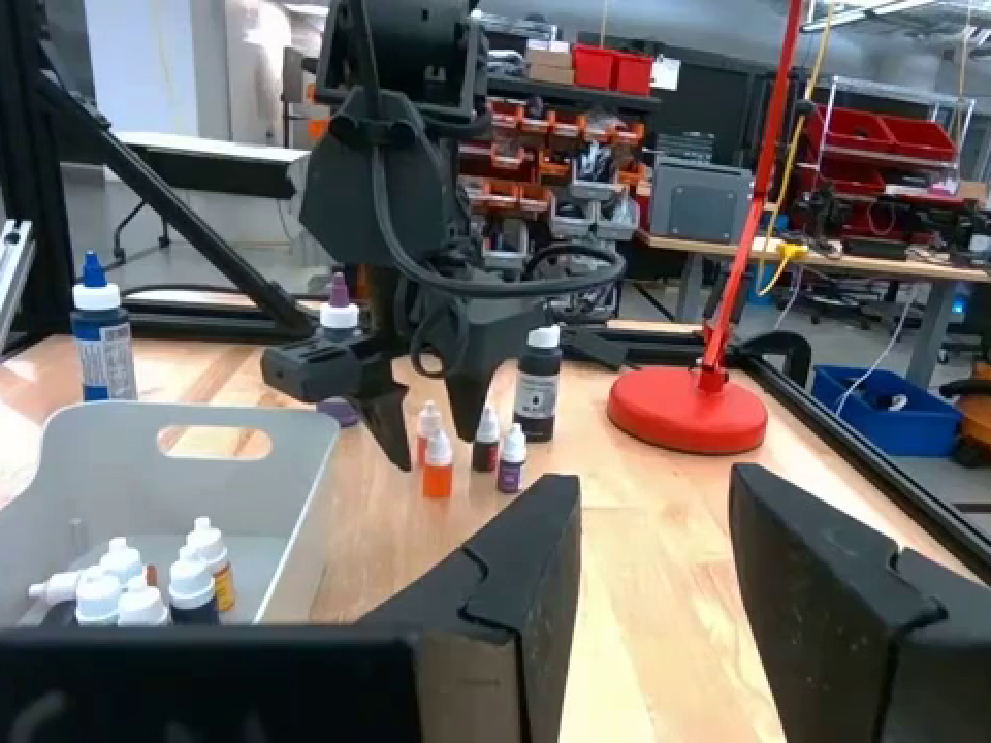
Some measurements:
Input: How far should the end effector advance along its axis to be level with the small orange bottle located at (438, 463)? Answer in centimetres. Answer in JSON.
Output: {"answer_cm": 29.8}
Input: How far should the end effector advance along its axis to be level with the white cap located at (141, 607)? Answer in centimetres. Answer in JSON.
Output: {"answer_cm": 13.2}
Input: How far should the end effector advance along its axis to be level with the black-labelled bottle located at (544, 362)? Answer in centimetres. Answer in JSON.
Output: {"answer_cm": 40.0}
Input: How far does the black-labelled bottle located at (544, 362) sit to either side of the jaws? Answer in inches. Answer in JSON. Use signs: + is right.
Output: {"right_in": -1.9}
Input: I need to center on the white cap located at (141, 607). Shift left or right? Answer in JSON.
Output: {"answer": "left"}
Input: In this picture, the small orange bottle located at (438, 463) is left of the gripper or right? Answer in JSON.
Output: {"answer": "left"}
